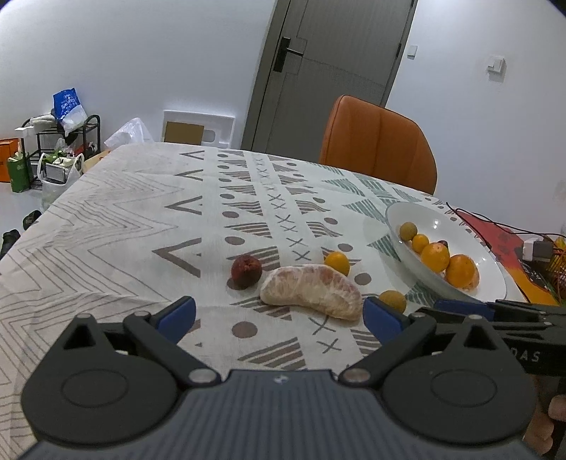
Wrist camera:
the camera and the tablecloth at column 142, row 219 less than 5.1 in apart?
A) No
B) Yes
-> A)
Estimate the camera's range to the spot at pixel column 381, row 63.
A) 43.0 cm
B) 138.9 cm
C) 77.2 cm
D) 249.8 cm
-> B)
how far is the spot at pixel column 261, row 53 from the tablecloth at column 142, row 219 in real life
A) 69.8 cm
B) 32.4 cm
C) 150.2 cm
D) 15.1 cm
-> C)
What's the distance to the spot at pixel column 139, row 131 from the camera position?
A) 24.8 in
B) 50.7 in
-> B)
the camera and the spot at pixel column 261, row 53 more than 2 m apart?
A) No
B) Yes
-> A)
